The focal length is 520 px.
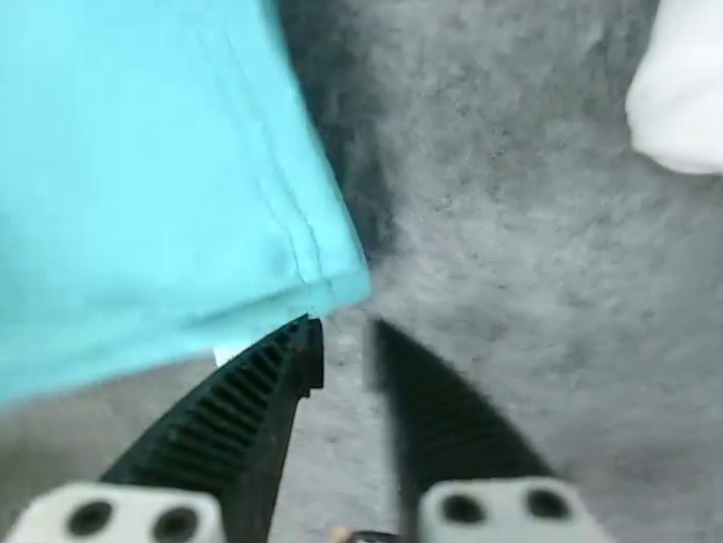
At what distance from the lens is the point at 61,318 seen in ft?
0.602

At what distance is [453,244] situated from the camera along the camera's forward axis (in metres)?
0.164

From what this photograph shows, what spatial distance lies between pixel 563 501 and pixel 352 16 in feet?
0.389

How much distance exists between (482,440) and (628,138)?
10.1 cm

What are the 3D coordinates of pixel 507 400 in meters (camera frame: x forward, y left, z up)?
(0.193, -0.053, -0.047)

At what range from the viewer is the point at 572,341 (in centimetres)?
18.0

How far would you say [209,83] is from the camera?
0.144m

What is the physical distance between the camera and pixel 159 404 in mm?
202

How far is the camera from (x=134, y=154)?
0.155 m

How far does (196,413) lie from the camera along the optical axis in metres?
0.097

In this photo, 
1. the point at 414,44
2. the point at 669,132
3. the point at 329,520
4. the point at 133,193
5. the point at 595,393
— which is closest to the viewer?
the point at 669,132

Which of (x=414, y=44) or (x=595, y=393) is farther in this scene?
(x=595, y=393)

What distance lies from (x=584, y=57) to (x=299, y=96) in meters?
0.076

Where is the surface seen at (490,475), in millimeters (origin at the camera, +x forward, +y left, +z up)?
(84, -20, -32)

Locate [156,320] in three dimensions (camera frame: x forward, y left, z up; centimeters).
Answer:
(18.2, 7.1, -1.7)

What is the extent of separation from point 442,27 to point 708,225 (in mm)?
99

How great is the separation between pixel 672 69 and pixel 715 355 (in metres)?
0.113

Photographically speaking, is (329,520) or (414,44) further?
(329,520)

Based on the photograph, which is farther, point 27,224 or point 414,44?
point 27,224

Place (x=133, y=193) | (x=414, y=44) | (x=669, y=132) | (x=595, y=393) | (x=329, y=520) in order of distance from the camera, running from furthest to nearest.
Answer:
(x=329, y=520), (x=595, y=393), (x=133, y=193), (x=414, y=44), (x=669, y=132)

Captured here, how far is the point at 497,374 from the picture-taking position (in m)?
0.188

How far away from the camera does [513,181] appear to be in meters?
0.153

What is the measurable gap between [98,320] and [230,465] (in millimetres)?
120
